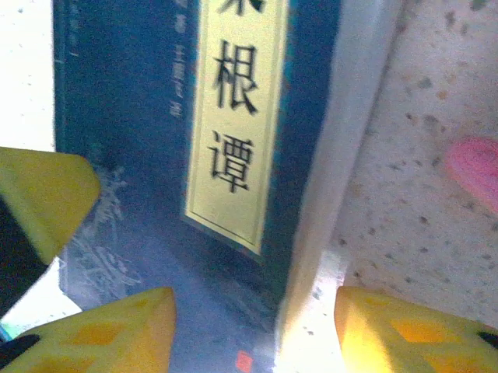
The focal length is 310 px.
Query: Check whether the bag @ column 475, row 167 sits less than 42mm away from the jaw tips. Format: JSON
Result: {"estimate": false}
